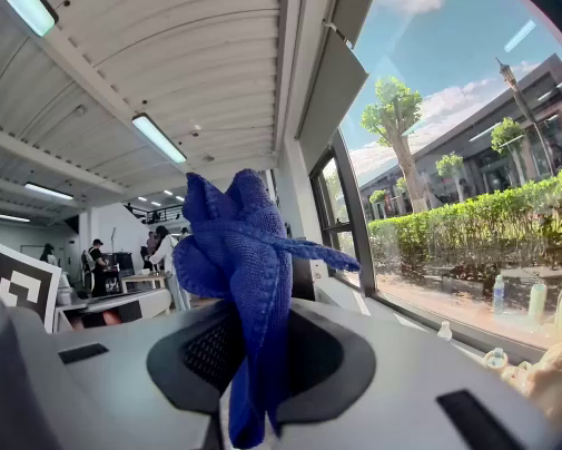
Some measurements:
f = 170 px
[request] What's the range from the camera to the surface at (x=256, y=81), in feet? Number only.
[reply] 5.2
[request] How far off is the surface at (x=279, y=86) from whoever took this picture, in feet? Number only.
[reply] 5.2
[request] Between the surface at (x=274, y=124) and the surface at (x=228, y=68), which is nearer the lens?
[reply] surface at (x=228, y=68)
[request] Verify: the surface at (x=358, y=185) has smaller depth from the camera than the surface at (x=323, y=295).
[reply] Yes
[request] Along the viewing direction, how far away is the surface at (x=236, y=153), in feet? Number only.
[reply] 10.4
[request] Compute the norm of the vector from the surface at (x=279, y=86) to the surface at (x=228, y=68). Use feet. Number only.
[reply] 2.0
